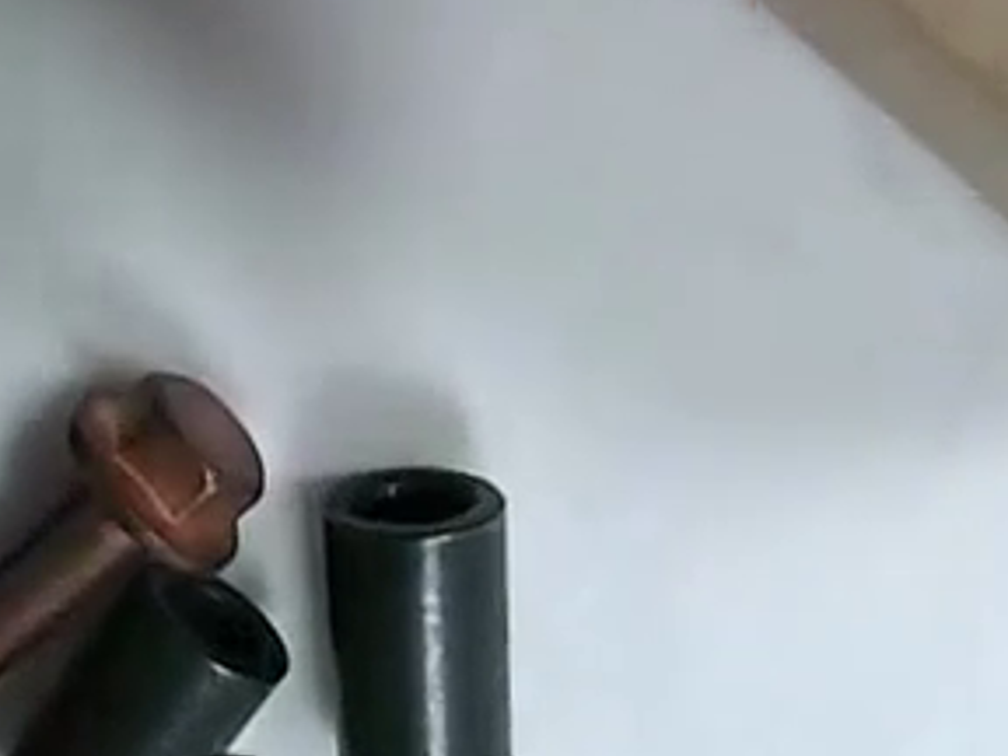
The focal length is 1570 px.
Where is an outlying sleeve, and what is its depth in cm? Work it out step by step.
Pixel: (418, 652)
Edge pixels: (334, 658), (509, 658)
Apparent span = 509 − 334 = 175 px
Real span ≈ 1.7 cm
Depth = focal length × real span ÷ apparent span = 1570 × 1.7 ÷ 175 = 15.3 cm
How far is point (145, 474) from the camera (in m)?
0.137
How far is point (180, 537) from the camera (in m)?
0.140
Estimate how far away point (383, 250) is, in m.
0.140
